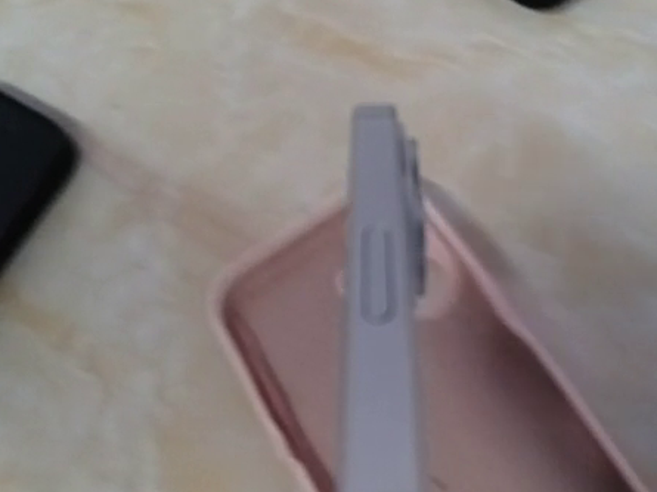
farther from camera: the surface at x=39, y=237 or the surface at x=505, y=282? Answer: surface at x=39, y=237
What's the depth of the surface at x=287, y=408 in this frame? Give it in m. Answer: 0.219
What's the depth to the surface at x=104, y=74? Give it in m. Answer: 0.287
Need depth of the surface at x=473, y=76 from the camera. Give it in m. Answer: 0.256
